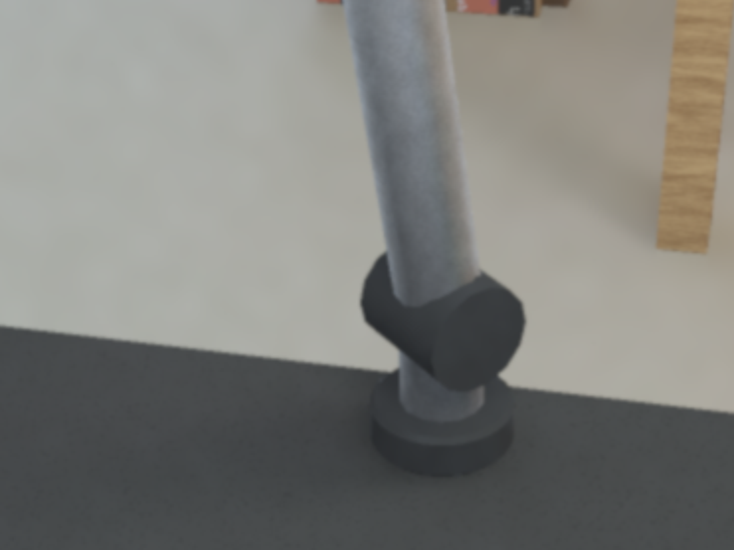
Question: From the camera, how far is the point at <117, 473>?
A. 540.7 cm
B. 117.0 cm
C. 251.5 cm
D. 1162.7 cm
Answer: B

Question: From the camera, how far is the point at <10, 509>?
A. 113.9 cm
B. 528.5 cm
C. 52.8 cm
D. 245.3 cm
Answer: A

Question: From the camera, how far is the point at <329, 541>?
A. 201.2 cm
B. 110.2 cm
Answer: B

